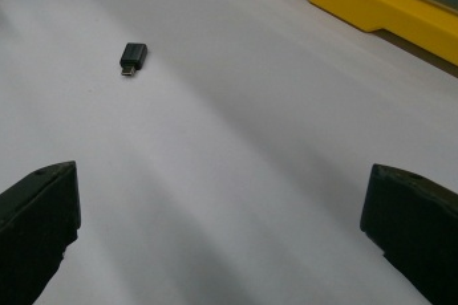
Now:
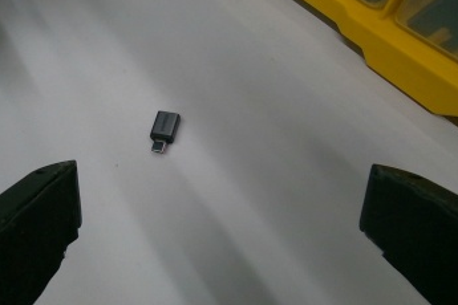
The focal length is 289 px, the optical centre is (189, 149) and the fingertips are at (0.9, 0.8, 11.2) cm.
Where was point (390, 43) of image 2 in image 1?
out of view
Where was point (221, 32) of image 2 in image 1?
out of view
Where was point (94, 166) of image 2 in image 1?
[69, 93]
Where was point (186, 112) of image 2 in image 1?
[152, 45]
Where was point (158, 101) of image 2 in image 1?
[127, 38]
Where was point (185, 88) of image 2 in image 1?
[151, 28]
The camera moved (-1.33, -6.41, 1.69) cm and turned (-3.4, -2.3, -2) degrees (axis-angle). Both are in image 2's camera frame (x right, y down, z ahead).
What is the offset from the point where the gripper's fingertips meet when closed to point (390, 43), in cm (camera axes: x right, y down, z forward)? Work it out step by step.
In image 1: out of view, so can't triangulate
Estimated depth ≈ 16.5 cm
Right of the camera = (x − centre x) × depth ÷ focal length = (390 − 189) × 16.5 ÷ 289 = 11.5 cm
Down from the camera = (y − centre y) × depth ÷ focal length = (43 − 149) × 16.5 ÷ 289 = -6.1 cm
From the fingertips = (right, down, depth) − fingertips = (11.5, -6.1, 16.5) − (0.9, 0.8, 11.2) = (10.6, -6.9, 5.3) cm
If I closed now, would that point be between the fingertips? no
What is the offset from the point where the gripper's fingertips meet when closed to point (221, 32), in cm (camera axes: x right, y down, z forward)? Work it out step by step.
In image 1: out of view, so can't triangulate
Estimated depth ≈ 21.5 cm
Right of the camera = (x − centre x) × depth ÷ focal length = (221 − 189) × 21.5 ÷ 289 = 2.4 cm
Down from the camera = (y − centre y) × depth ÷ focal length = (32 − 149) × 21.5 ÷ 289 = -8.7 cm
From the fingertips = (right, down, depth) − fingertips = (2.4, -8.7, 21.5) − (0.9, 0.8, 11.2) = (1.5, -9.5, 10.3) cm
If I closed now, would that point be between the fingertips? no
